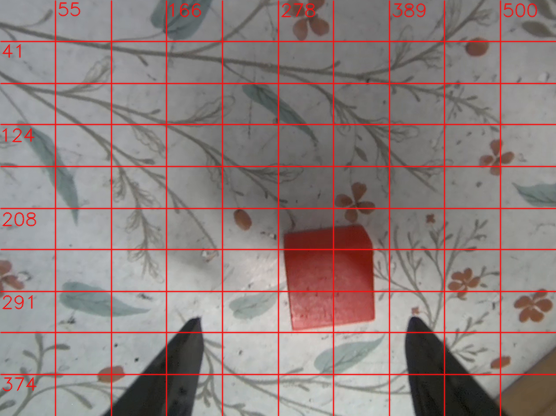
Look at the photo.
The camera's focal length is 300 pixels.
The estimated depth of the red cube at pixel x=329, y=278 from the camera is 0.101 m.
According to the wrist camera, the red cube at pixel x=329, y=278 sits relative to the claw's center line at 0.010 m up.
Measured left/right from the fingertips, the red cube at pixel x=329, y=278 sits 0.010 m right.
